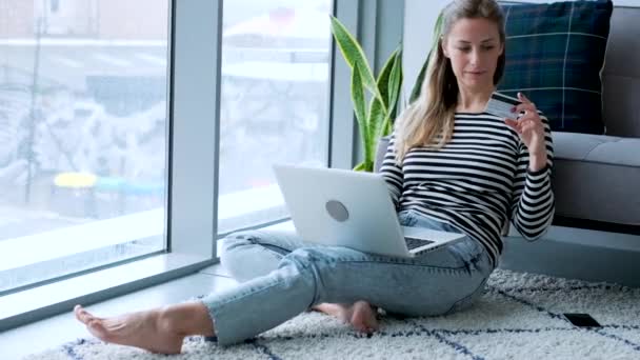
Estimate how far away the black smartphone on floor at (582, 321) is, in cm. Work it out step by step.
Opposite edges: (563, 314), (601, 326)
True size ~ 9.7 cm
Size in the image = sqrt((601 - 563)**2 + (326 - 314)**2) = 40 px
Focal length ~ 1000 px
Depth = focal length * true size / size in the image = 1000 * 9.7 / 40 = 242.5 cm
